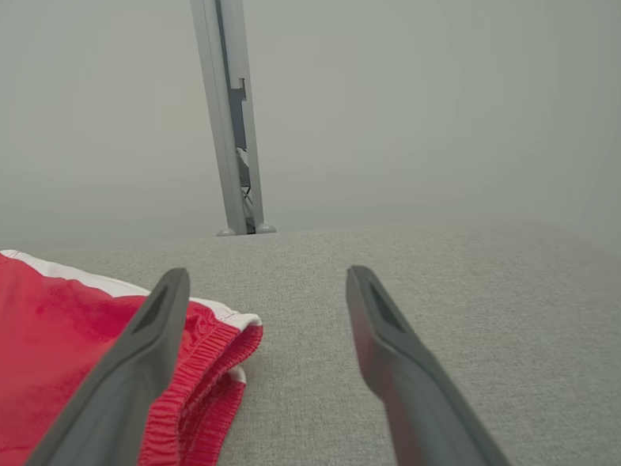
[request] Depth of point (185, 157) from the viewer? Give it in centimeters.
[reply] 66.2 centimeters
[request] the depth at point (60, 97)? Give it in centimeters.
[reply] 59.2 centimeters
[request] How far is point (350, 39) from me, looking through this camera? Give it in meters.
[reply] 0.610 meters
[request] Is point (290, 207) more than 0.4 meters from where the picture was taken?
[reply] Yes
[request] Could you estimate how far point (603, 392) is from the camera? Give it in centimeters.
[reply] 23.2 centimeters
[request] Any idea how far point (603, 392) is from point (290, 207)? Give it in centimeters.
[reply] 55.8 centimeters
